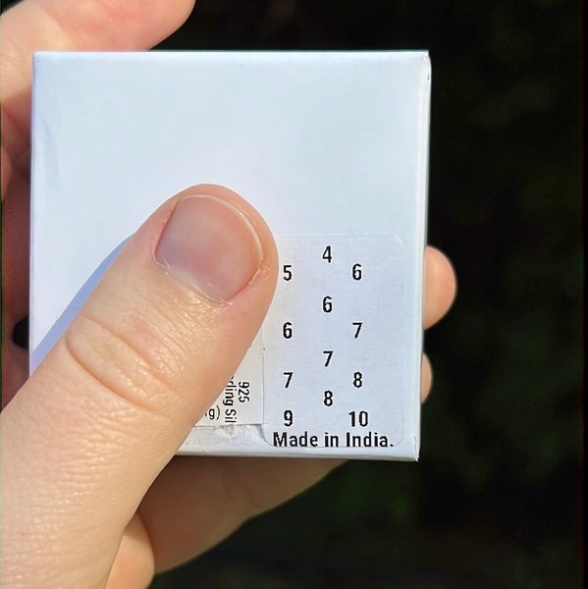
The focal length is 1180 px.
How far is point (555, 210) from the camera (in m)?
0.261
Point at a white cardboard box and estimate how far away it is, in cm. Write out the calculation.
Position in the image: (307, 198)
Opposite edges: (36, 54), (419, 384)
Size in pixels = √((419 - 36)² + (384 - 54)²) = 506 px
Actual size ≈ 7.6 cm
Depth = focal length · actual size / size in pixels = 1180 · 7.6 / 506 = 17.7 cm
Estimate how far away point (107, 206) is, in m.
0.178
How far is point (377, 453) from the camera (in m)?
0.179
